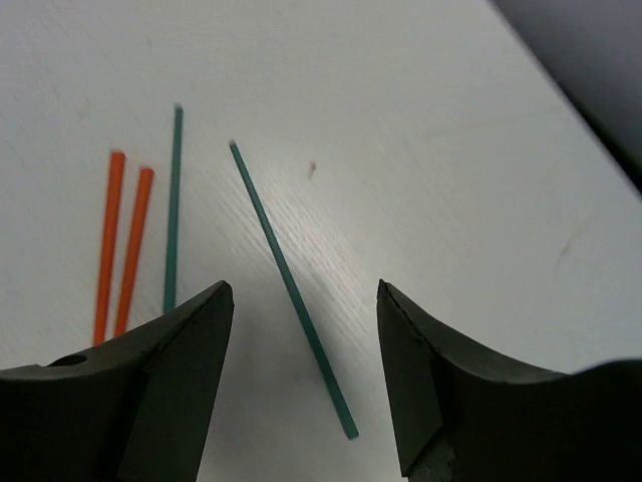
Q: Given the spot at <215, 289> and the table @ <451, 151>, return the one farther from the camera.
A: table @ <451, 151>
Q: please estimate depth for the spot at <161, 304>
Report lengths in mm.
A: 221
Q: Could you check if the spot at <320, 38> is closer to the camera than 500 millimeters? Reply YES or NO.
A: YES
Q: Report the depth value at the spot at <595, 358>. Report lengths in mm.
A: 242
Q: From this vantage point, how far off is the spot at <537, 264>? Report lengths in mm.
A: 243
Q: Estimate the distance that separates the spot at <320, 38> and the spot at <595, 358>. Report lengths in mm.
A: 262
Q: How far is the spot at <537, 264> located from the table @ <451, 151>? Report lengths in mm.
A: 88
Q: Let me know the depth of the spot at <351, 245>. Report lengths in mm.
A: 234
